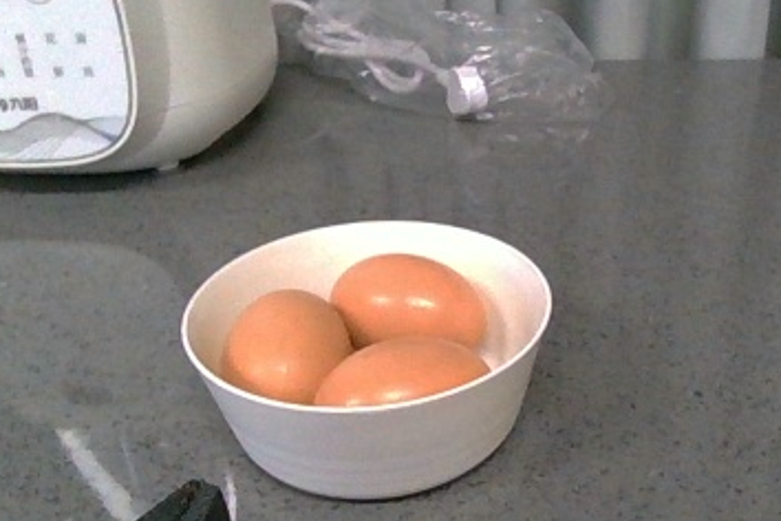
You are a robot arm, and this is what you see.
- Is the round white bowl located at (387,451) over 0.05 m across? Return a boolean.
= True
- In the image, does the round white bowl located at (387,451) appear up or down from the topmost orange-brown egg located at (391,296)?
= down
